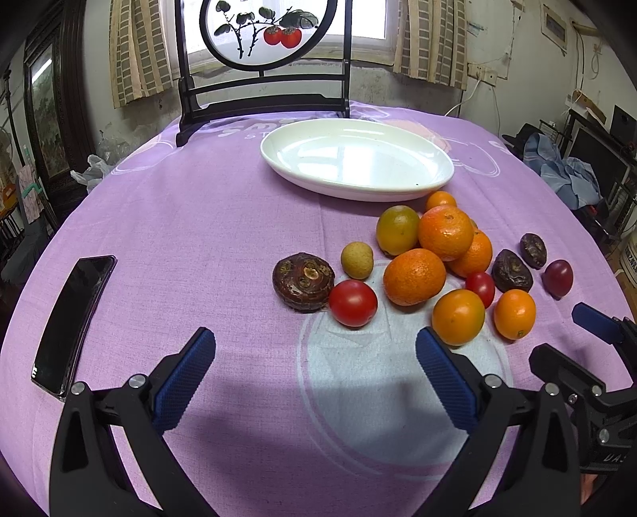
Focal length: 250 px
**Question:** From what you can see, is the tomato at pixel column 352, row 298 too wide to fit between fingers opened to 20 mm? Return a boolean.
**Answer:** true

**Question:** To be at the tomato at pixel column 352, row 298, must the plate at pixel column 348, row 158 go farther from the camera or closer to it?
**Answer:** closer

